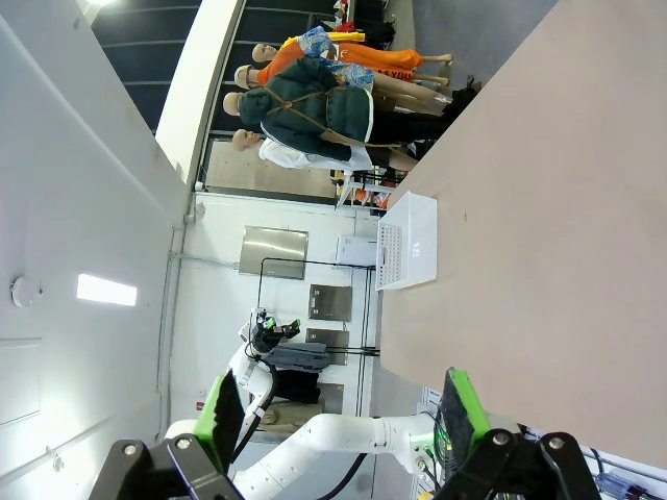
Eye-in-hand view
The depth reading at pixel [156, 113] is 4.00 m.
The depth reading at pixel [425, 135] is 2.16 m.
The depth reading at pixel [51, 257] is 1.68 m.
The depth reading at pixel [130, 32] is 4.07 m.
